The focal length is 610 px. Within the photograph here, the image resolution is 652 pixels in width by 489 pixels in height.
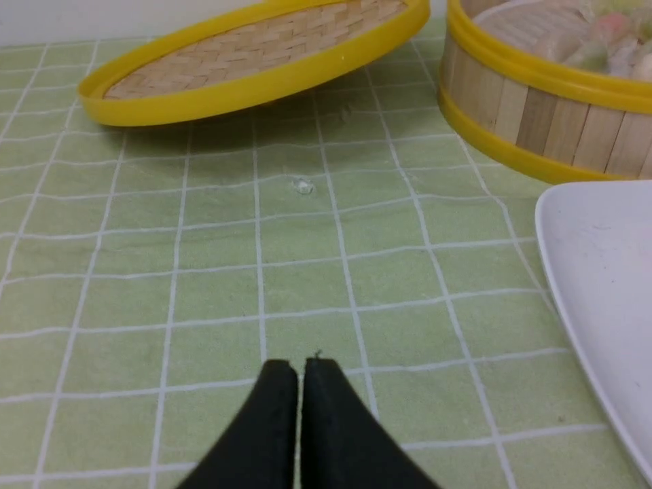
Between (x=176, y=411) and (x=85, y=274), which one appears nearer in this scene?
(x=176, y=411)

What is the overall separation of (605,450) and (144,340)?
0.211m

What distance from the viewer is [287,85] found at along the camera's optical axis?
344 millimetres

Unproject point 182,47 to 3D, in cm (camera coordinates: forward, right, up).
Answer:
(54.1, -12.8, 17.5)

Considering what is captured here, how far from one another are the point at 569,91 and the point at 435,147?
9.6 centimetres

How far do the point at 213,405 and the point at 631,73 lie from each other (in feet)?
1.142

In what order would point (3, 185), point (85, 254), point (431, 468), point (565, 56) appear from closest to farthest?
point (431, 468), point (85, 254), point (3, 185), point (565, 56)

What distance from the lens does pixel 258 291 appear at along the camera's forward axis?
32.6 cm

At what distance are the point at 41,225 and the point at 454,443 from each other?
0.271m

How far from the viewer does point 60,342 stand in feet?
0.982

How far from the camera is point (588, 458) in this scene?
0.253 m

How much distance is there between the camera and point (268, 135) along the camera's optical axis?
1.453 feet

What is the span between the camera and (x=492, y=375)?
283 millimetres

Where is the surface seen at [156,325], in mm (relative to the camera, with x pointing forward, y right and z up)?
(308, -87, -42)

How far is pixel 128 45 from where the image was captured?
56.7 centimetres

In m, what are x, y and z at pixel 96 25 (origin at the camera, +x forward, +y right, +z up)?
(0.573, -0.217, 0.207)

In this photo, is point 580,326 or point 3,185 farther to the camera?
point 3,185

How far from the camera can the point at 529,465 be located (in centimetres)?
25.1

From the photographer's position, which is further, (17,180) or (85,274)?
(17,180)

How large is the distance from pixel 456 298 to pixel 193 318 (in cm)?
13.6

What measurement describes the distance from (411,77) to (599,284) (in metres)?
0.252

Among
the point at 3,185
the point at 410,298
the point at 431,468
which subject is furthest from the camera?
the point at 3,185

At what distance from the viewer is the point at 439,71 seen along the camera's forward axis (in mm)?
472
